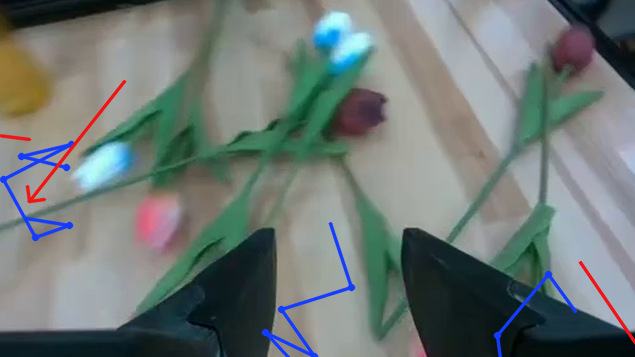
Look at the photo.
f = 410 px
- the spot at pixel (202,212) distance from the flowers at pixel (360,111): 5.8in
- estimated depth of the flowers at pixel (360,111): 12.8in
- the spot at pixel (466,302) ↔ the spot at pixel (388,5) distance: 17.2in
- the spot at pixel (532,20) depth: 16.7in
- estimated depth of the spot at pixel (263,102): 14.9in
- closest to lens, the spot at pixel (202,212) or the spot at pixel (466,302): the spot at pixel (466,302)
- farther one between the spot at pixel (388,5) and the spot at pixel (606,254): the spot at pixel (388,5)
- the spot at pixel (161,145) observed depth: 13.4in
